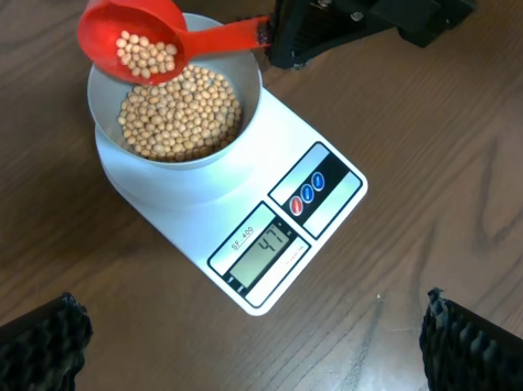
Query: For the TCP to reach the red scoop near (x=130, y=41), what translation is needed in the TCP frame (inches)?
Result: 3.2 inches left / 2.3 inches up / 7.1 inches forward
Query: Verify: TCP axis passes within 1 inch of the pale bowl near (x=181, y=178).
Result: no
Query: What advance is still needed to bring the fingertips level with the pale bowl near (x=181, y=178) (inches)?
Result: 7.2 inches
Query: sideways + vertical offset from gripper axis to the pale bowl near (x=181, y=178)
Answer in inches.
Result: 2.3 inches left / 1.6 inches down
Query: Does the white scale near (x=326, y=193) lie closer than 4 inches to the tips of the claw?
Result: no
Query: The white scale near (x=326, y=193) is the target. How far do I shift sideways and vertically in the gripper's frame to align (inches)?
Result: 2.3 inches right / 2.4 inches down
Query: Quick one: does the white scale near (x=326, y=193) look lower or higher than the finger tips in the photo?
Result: higher
